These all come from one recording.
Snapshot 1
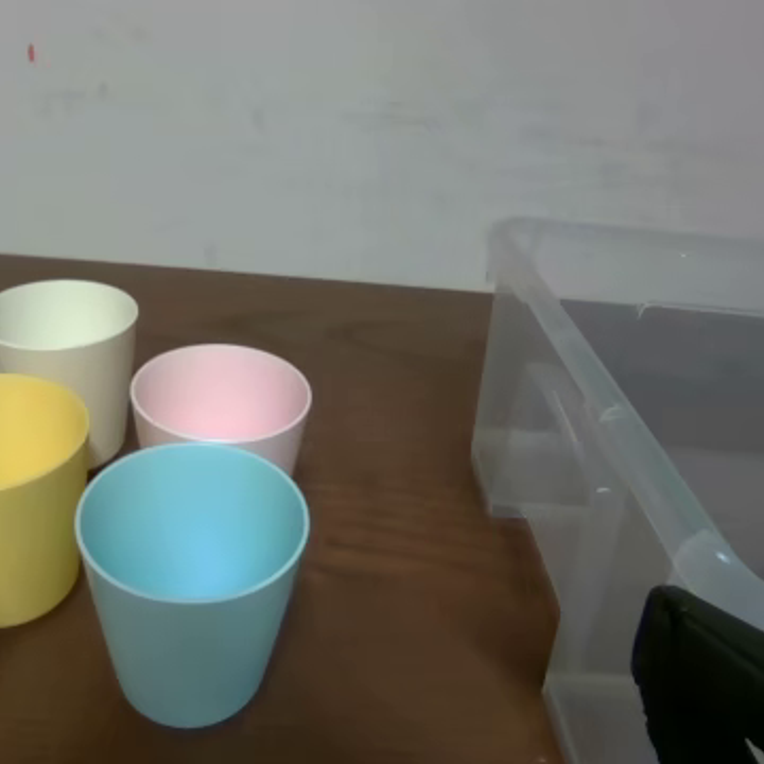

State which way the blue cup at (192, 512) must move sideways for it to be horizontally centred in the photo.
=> right
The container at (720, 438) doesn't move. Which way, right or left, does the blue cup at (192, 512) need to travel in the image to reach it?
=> right
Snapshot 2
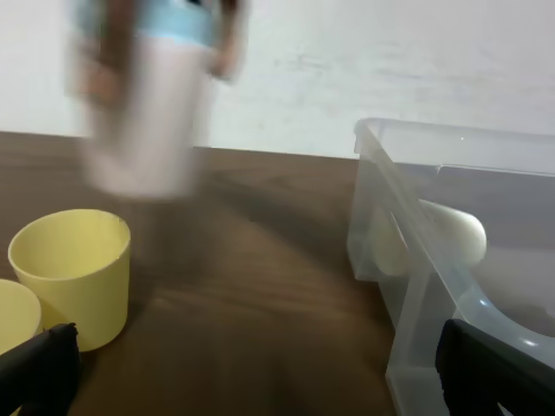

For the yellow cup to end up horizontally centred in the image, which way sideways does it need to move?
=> right
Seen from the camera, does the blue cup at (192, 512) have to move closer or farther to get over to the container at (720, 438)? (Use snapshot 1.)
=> farther
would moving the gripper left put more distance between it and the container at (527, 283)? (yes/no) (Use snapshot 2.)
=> yes
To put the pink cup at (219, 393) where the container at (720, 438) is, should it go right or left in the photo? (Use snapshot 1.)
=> right
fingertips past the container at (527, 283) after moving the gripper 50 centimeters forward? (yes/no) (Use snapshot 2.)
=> yes
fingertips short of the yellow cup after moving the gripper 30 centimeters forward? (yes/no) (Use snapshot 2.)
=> no
